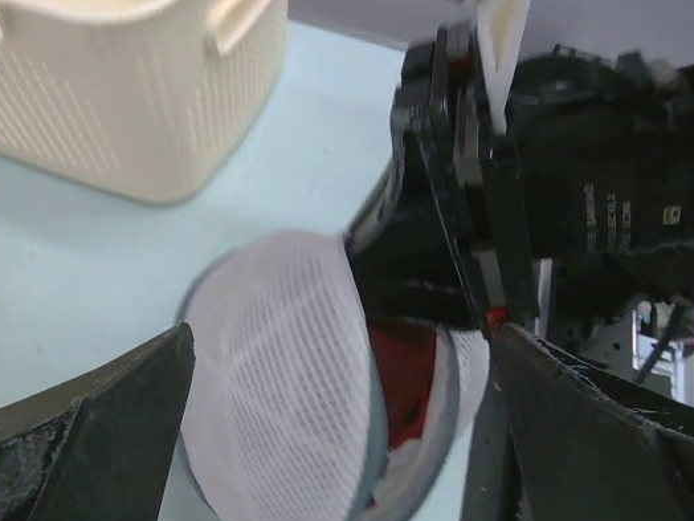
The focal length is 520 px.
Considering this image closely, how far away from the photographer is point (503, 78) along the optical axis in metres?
0.143

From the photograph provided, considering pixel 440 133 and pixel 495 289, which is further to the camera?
pixel 495 289

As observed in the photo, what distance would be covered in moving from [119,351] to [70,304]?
0.056m

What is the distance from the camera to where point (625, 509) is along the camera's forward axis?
0.258ft

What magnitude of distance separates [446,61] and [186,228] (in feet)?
1.058

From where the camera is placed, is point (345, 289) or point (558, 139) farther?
point (345, 289)

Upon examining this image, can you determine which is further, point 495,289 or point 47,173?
point 47,173

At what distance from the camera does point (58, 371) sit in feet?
1.206

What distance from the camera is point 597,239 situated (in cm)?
16.6

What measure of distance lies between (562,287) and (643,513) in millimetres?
389

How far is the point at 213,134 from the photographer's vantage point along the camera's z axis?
418 mm

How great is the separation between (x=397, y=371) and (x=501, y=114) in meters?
0.133

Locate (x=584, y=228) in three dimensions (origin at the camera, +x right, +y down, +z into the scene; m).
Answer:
(0.076, -0.010, 0.164)

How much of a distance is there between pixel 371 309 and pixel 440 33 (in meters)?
0.114

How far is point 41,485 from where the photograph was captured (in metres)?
0.075

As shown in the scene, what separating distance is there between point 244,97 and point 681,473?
42.8 centimetres

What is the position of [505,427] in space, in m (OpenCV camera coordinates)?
(0.122, 0.128, 0.392)

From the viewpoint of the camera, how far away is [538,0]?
1.859 feet

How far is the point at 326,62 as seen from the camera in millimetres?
547

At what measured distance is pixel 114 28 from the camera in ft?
0.893

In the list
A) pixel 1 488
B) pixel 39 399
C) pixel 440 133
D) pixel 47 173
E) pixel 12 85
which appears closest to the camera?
pixel 1 488

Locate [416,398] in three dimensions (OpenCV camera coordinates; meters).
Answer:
(0.032, 0.063, 0.235)

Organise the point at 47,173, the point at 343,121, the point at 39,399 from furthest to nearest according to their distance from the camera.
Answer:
the point at 343,121, the point at 47,173, the point at 39,399
